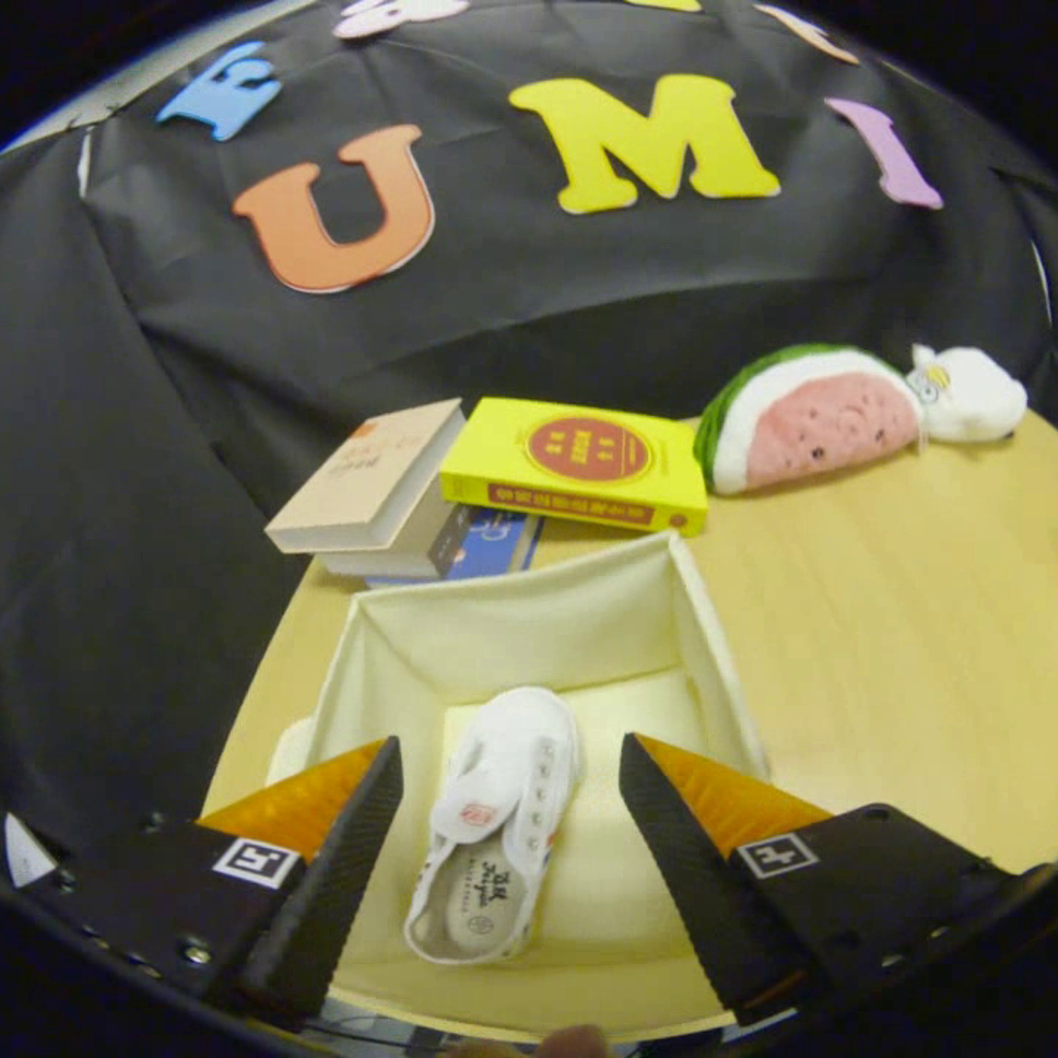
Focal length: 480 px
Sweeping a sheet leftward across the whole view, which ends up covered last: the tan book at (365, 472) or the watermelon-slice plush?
the tan book
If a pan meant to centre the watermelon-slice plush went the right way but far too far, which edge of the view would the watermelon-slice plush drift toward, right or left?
left
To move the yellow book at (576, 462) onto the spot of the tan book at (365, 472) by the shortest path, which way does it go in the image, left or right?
left
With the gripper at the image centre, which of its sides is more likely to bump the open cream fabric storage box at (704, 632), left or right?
right
